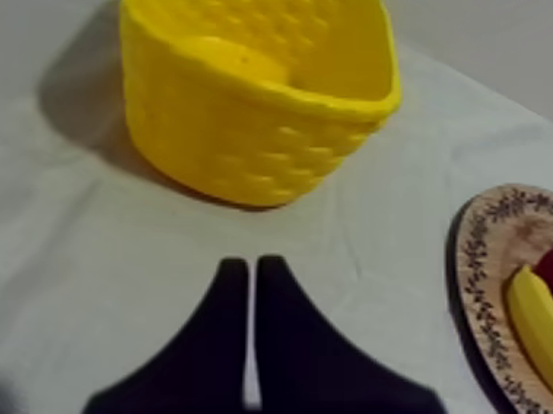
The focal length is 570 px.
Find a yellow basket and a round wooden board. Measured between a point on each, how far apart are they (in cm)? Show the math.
Yellow basket: at (216, 115), depth ≈ 33.1 cm
Round wooden board: at (520, 220), depth ≈ 47.4 cm
Gap in the image plane ≈ 28.7 cm
Depth gap = 47.4 - 33.1 = 14.3 cm
Distance = √(gap in the image plane² + depth gap²) = √(28.7² + 14.3²) = 32.1 cm
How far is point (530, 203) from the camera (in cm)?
49.6
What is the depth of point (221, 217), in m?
0.391
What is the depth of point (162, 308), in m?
0.323
